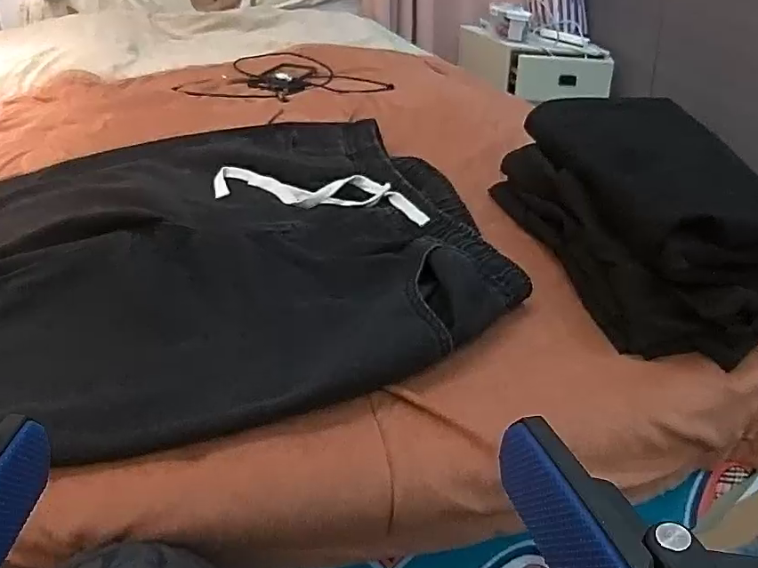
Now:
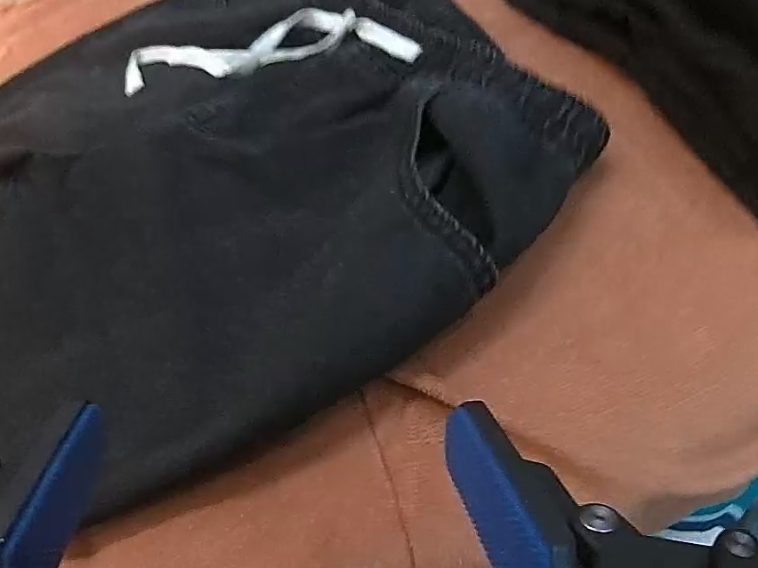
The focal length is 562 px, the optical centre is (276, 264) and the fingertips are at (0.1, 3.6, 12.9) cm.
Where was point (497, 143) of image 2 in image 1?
[463, 281]
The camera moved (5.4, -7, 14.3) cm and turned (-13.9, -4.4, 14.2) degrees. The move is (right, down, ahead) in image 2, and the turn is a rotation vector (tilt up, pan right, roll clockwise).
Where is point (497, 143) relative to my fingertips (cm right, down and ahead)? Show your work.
Match in image 1: (463, 281)
Lens distortion: too large to triangulate
Estimated depth ≈ 24.1 cm
Right of the camera ≈ 10.2 cm
Down from the camera ≈ -5.6 cm
Offset = (right, down, depth) - fingertips = (10.2, -5.6, 24.1) - (0.1, 3.6, 12.9) = (10.1, -9.2, 11.2) cm
Would the fingertips close on that exact spot? no
